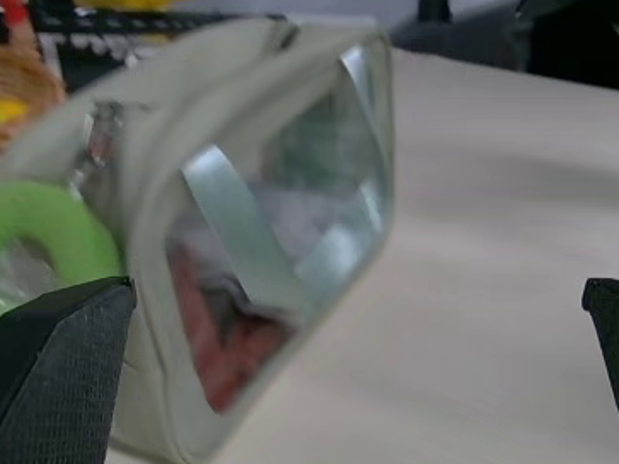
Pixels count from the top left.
[request] Give me the depth of the surface at (46, 461). A rough figure will do.
[reply] 69 mm.
[request] Tell me the distance from the viewpoint to the surface at (219, 316). A rough figure will do.
[reply] 305 mm.
[request] what is distance of the surface at (386, 461) to the camera
A rough figure will do.
[reply] 311 mm.
[request] Distance from the surface at (166, 330) to the surface at (219, 316)? A rough figure will do.
[reply] 41 mm.
